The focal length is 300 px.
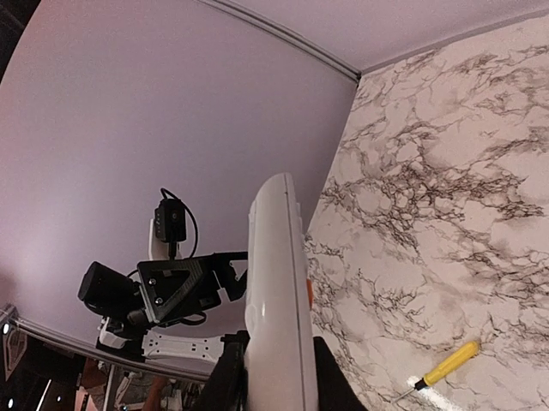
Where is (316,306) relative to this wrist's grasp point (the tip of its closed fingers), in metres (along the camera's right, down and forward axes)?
(0.102, 0.167, 0.501)

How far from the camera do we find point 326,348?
83 mm

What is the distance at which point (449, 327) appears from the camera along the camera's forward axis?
310 millimetres

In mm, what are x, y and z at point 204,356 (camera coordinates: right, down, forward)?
(-132, 321, 553)

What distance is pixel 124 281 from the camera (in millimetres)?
345

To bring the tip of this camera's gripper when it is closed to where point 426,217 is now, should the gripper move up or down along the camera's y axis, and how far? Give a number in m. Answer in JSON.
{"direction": "up", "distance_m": 0.028}

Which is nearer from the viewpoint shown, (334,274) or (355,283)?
(355,283)

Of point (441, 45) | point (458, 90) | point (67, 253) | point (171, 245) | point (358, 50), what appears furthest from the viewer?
point (358, 50)

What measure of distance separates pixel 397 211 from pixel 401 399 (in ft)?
1.004

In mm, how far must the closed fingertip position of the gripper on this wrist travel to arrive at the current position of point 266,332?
22

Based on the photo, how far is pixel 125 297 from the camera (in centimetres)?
33.8

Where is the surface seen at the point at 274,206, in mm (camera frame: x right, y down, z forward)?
(3, 2, 126)

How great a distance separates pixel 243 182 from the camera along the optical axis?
0.766 meters

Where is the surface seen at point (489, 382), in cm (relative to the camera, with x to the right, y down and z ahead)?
(25.1, 20.3, 22.5)

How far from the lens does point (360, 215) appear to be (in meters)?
0.574

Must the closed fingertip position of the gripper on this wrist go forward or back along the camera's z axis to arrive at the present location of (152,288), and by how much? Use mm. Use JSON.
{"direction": "forward", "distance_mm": 183}

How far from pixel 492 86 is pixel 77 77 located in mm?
885

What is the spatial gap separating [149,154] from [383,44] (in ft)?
2.116

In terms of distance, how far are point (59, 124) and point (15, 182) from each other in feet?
0.650

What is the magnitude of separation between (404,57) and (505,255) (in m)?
0.512

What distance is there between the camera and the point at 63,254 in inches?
25.19

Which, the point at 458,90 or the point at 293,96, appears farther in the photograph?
the point at 293,96

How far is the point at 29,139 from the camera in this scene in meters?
0.577

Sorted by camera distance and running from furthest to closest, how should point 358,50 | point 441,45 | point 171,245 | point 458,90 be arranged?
point 358,50
point 441,45
point 458,90
point 171,245

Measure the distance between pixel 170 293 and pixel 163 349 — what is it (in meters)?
0.390

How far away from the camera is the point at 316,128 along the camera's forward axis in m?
0.811

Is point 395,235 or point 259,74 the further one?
point 259,74
